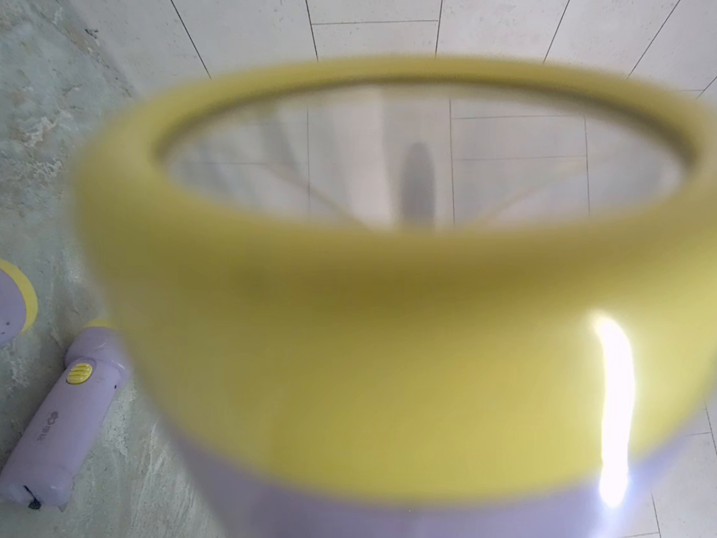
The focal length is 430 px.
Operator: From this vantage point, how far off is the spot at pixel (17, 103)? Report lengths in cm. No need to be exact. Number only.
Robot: 33
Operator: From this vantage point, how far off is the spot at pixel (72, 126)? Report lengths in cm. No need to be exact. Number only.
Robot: 38
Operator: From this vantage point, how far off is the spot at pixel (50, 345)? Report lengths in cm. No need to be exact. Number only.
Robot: 33
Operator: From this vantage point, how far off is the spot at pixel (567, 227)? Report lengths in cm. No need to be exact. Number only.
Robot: 10
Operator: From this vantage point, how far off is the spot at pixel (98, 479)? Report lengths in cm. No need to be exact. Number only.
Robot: 36
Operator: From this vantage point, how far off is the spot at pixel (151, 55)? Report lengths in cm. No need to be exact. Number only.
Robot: 48
